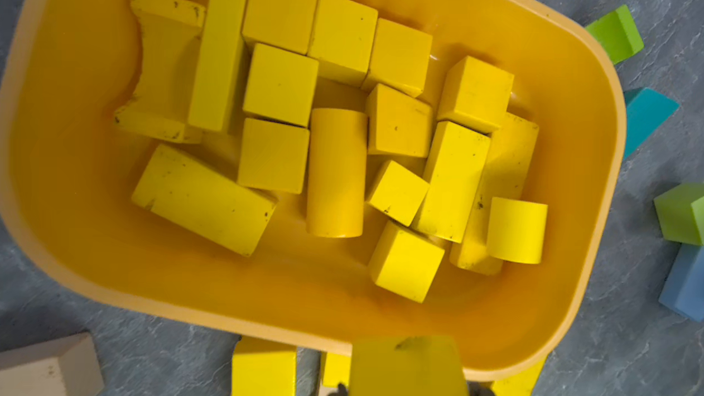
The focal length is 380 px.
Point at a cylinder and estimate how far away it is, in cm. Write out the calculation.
Location: (336, 172)
Edge pixels: (307, 171), (366, 174)
Size in pixels = √((366 − 307)² + (174 − 171)²) = 59 px
Real size ≈ 2.9 cm
Distance from the camera = focal length × real size ÷ size in pixels = 380 × 2.9 ÷ 59 = 18.7 cm
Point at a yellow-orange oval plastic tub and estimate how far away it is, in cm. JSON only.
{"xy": [81, 45], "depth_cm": 14.6}
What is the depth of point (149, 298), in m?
0.139
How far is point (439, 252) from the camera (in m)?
0.200
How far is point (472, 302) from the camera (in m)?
0.228
